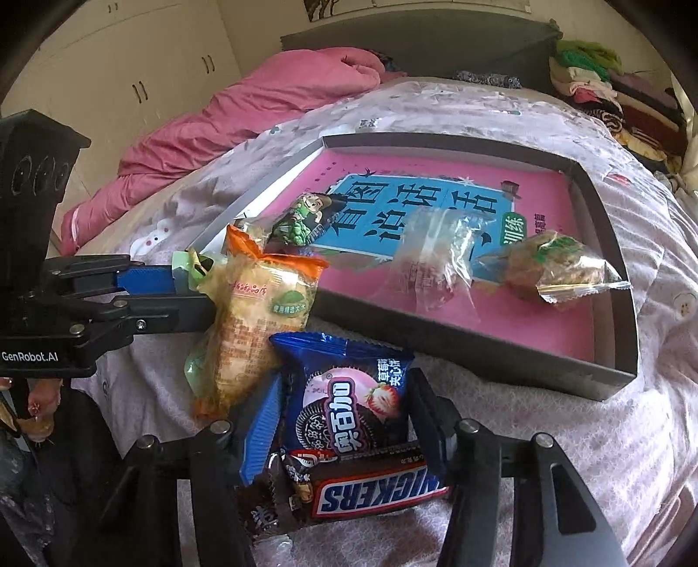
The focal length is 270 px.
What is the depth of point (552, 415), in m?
0.085
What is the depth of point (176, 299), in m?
0.107
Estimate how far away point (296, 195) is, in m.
0.258
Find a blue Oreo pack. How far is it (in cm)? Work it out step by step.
Position in the image: (345, 404)
Endpoints: (287, 397), (404, 397)
Span in pixels = 404 - 287 = 117 px
True span: about 4.7 cm
Depth = focal length * true span / span in pixels = 270 * 4.7 / 117 = 10.8 cm
